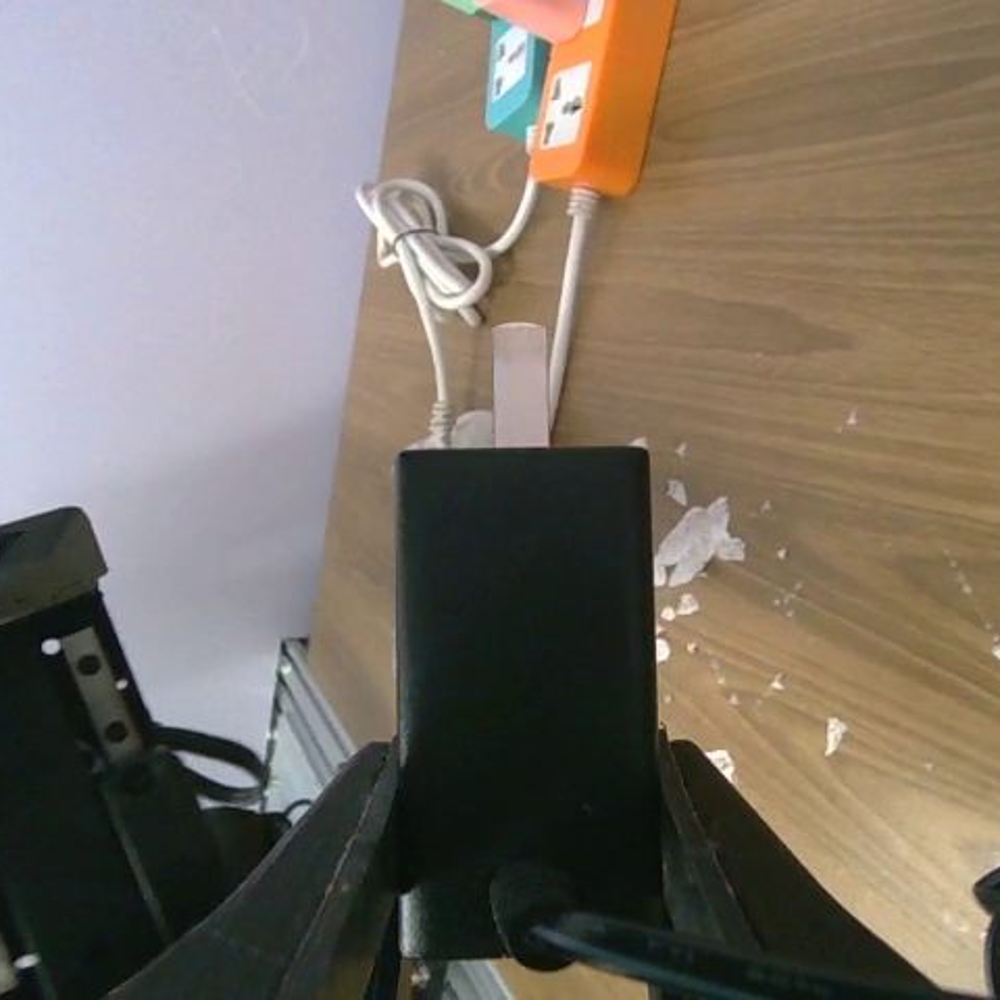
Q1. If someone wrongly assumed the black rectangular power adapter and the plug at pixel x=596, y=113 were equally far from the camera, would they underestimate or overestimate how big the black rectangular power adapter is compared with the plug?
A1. Overestimate.

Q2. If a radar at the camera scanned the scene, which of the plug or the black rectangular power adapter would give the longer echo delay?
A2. The plug.

